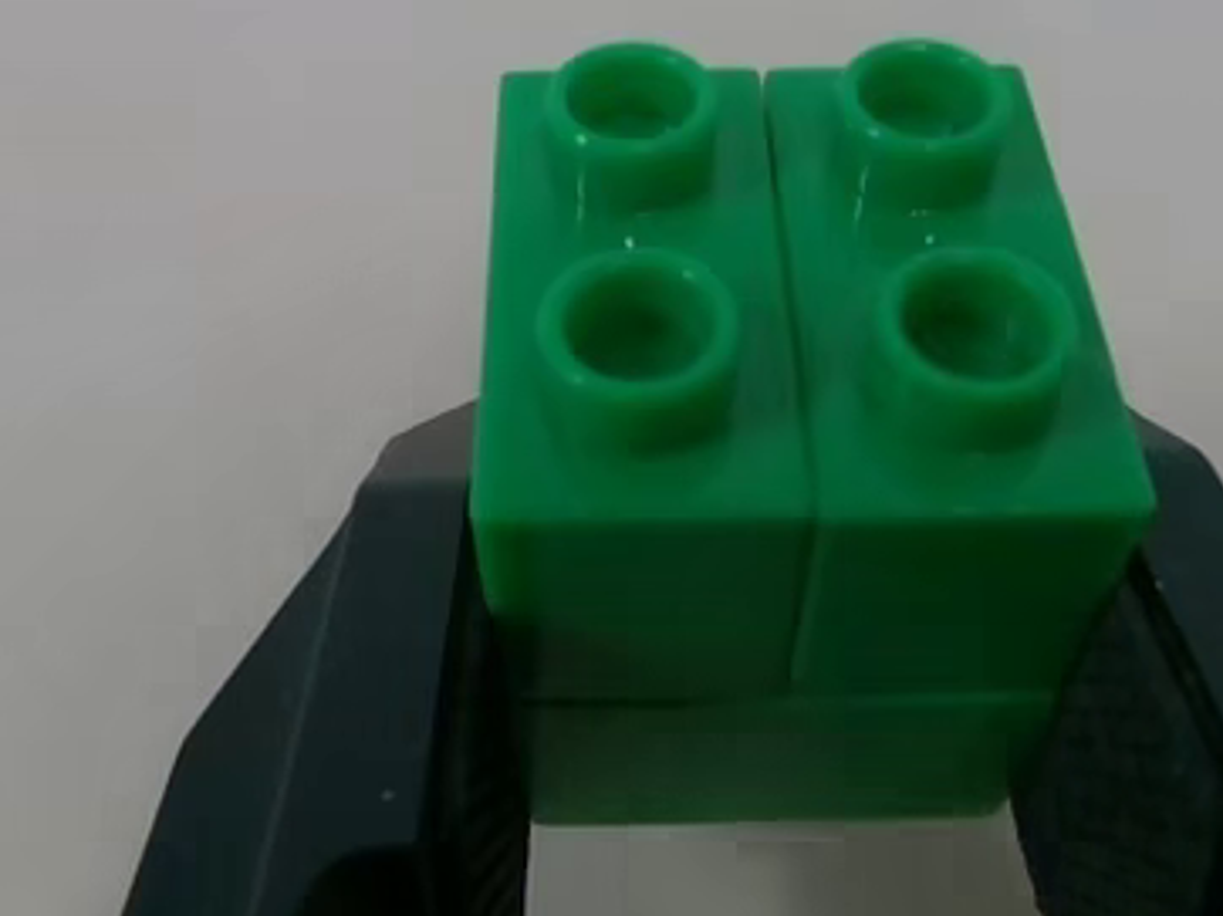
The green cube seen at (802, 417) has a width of 3.3 cm.
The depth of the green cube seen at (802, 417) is 6.9 cm.
